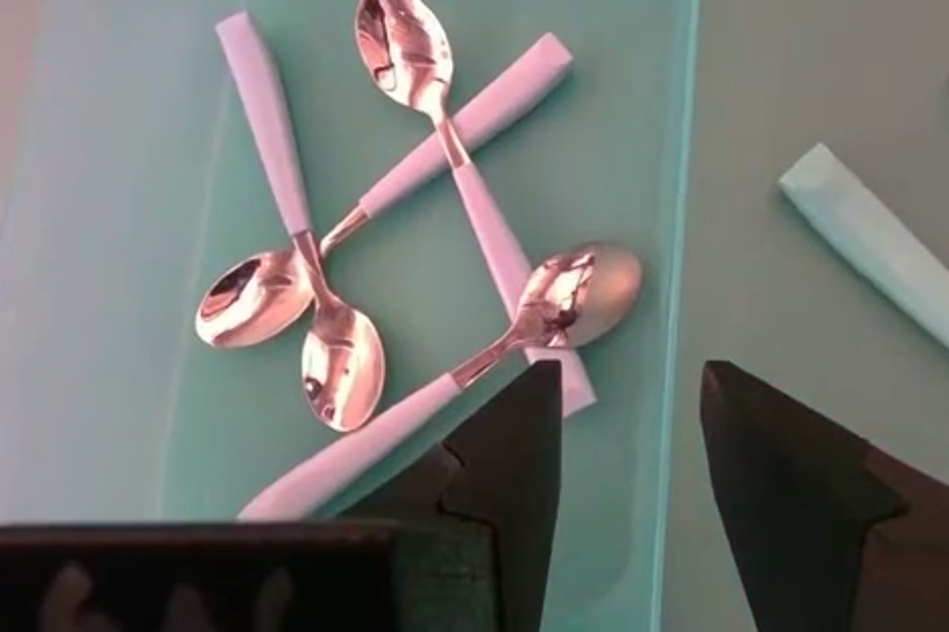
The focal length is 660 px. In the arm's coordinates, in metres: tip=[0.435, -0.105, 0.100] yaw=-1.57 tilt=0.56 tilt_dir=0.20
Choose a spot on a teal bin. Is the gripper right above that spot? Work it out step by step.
Teal bin: at (104, 268)
Where the gripper would land: (646, 397)
Offset right in the picture ~ -0.201 m
Offset up in the picture ~ 0.048 m
Picture right, in the arm's axes = (cos(yaw), sin(yaw)) = (cos(-1.57), sin(-1.57)) = (0.001, -1.000)
Picture up, in the arm's axes = (-sin(yaw), cos(yaw)) = (1.000, 0.001)
Move = offset right * picture right + offset up * picture up = -0.201 * (0.001, -1.000) + 0.048 * (1.000, 0.001) = (0.048, 0.201) m
Goal = tip + move = (0.435, -0.105) + (0.048, 0.201) = (0.483, 0.096) m
Distance to move = sqrt(0.048**2 + 0.201**2) = 0.207 m
Lined up (within 0.02 m)? 0.207 >= 0.02, so no
